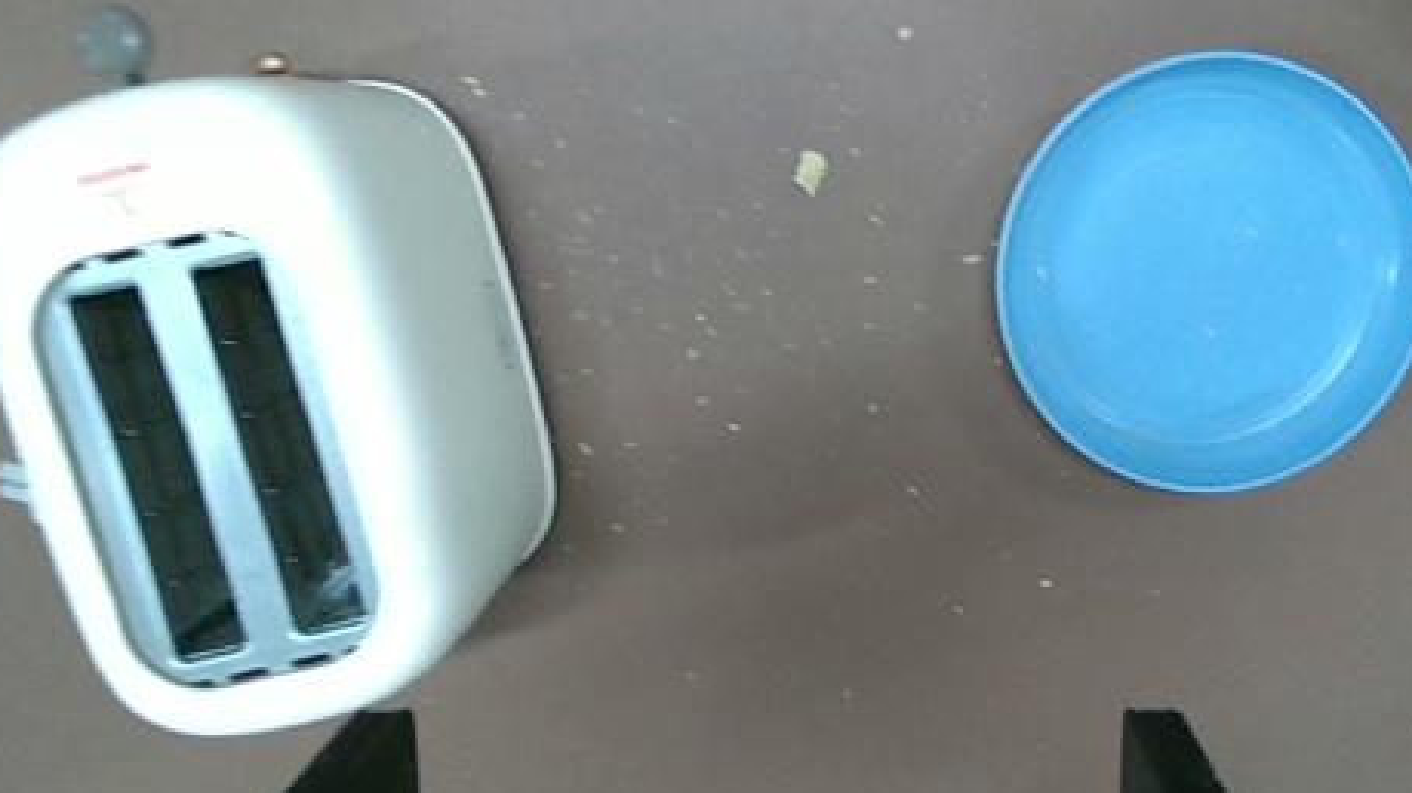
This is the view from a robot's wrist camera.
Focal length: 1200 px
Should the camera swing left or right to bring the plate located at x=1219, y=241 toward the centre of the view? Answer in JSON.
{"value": "right"}
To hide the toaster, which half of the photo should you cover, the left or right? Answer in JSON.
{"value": "left"}
